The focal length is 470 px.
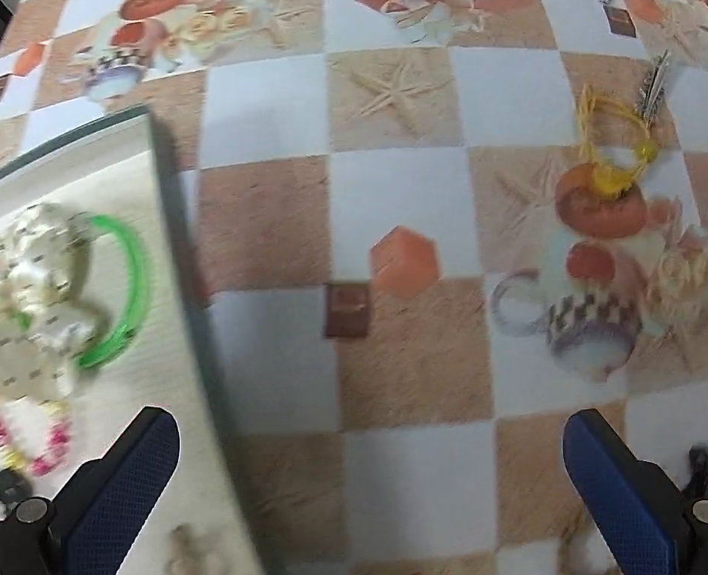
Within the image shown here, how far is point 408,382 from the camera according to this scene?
198 millimetres

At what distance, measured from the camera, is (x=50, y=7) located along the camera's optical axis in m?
0.257

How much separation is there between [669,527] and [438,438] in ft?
0.447

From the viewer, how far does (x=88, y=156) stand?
21.1 centimetres

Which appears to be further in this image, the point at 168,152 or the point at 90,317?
the point at 168,152

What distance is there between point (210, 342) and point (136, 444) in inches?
4.58

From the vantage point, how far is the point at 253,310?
8.17 inches

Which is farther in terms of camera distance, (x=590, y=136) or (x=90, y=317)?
(x=590, y=136)

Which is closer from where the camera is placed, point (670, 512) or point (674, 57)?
point (670, 512)

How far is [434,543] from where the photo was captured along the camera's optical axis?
18.4cm

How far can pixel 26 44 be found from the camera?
0.824 ft

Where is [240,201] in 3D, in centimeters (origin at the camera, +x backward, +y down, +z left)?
(-21.8, -4.1, 5.5)

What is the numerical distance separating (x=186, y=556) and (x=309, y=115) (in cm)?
22.5

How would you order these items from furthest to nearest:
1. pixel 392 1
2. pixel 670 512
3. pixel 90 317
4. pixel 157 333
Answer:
pixel 392 1, pixel 157 333, pixel 90 317, pixel 670 512

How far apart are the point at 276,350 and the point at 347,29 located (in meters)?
0.178

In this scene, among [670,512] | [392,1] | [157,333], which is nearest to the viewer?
[670,512]

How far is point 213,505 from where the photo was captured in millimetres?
189

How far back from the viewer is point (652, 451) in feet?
0.601

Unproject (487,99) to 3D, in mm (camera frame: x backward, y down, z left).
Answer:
(-220, -97, -69)

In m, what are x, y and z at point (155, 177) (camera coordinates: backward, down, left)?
(-0.185, -0.047, 0.087)

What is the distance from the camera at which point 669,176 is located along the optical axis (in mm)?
208

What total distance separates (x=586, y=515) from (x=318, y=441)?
13.1cm

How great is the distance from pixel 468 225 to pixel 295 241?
80 millimetres
